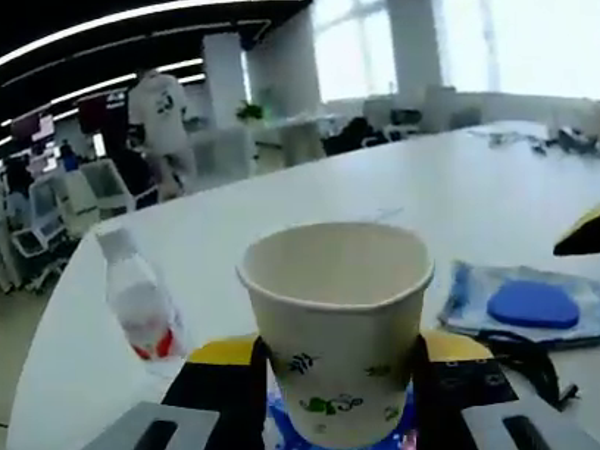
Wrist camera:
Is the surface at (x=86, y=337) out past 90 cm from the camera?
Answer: no
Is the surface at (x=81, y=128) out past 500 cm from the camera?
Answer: no
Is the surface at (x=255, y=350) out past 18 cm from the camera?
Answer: no
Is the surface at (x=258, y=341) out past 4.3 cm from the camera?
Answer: yes
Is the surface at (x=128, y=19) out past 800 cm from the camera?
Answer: no
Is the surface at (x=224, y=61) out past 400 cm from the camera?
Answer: yes
